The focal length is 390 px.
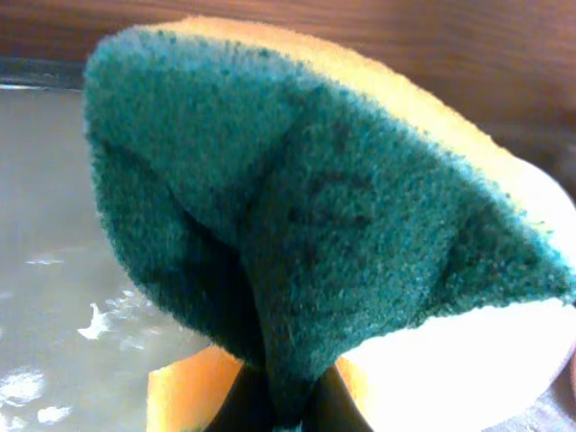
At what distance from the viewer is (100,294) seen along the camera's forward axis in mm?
220

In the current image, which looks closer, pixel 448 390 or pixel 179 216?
pixel 179 216

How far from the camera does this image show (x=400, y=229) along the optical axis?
0.06 meters

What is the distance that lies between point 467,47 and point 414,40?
0.125 feet

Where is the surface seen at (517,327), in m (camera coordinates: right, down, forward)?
(0.166, 0.080, 0.276)

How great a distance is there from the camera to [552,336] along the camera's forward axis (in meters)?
0.28

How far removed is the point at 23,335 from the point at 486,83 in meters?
0.32

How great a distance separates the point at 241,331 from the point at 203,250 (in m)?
0.02

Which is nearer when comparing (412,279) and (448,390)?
(412,279)

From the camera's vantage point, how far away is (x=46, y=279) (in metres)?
0.21

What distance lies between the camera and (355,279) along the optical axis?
2.58 inches

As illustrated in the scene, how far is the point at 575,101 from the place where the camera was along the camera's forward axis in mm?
272

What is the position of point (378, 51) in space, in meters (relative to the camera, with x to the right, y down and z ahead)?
(0.056, -0.102, 0.239)

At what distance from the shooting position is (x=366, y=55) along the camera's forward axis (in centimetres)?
23.7

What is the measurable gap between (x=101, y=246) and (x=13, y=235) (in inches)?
1.72

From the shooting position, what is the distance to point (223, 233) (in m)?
0.07

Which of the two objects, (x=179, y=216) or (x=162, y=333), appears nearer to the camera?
(x=179, y=216)

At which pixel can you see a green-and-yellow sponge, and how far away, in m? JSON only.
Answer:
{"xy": [316, 240], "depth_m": 0.065}
